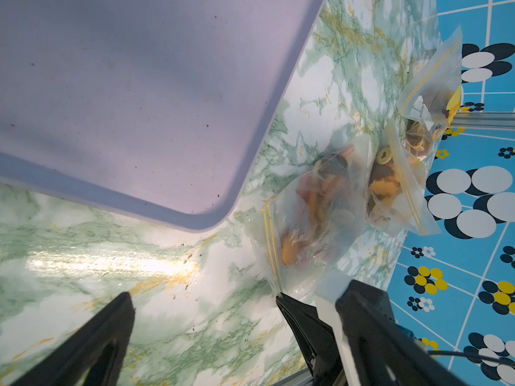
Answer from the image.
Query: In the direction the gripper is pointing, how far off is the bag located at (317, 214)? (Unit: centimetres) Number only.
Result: 18.0
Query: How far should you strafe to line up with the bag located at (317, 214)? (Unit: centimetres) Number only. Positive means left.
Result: -11.3
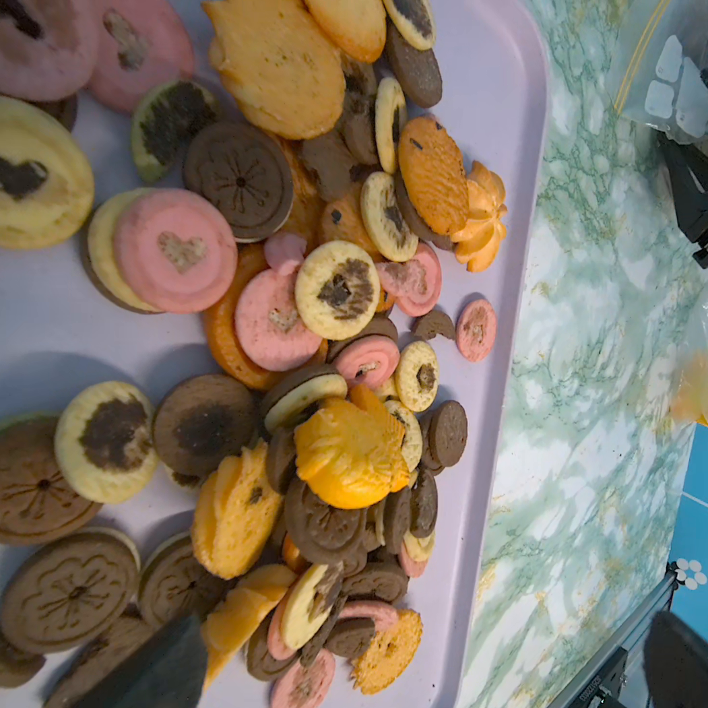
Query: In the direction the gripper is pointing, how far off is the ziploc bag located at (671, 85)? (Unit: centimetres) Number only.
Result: 31.8
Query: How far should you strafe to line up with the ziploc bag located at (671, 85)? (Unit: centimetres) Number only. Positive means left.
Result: -18.5
